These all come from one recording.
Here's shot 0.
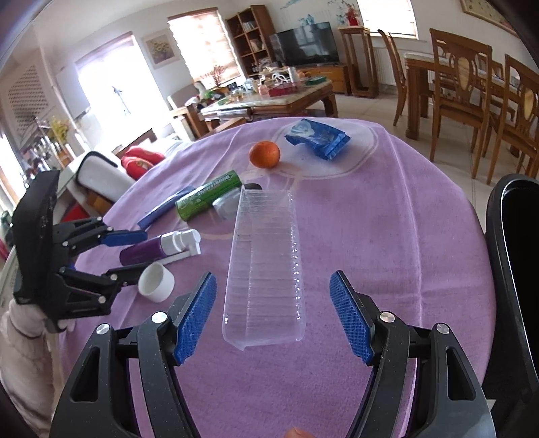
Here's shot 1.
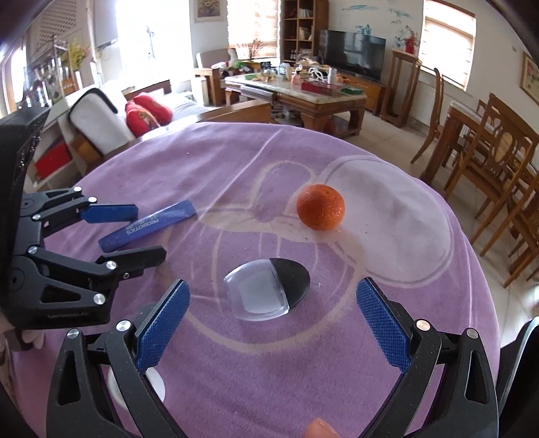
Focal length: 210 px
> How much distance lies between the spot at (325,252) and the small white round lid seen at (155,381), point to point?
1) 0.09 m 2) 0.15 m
2
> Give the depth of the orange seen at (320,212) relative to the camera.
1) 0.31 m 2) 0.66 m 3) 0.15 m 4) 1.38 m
3
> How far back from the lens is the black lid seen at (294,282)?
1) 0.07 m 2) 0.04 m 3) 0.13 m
3
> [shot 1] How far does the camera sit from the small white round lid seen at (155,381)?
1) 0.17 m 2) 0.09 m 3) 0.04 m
2
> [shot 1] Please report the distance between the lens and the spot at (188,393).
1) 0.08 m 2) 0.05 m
1
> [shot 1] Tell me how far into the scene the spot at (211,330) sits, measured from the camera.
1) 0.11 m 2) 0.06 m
1
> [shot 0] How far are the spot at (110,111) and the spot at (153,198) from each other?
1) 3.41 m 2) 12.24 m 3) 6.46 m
1
